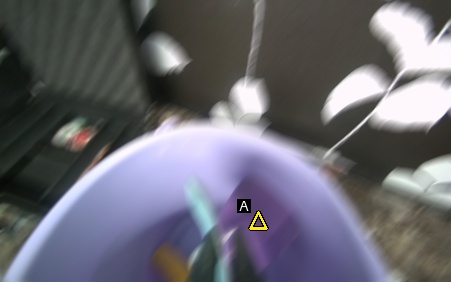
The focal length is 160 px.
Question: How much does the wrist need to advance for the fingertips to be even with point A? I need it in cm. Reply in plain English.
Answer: The forward distance from the fingertips along the approach axis to point A is 5.0 cm.

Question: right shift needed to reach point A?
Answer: yes

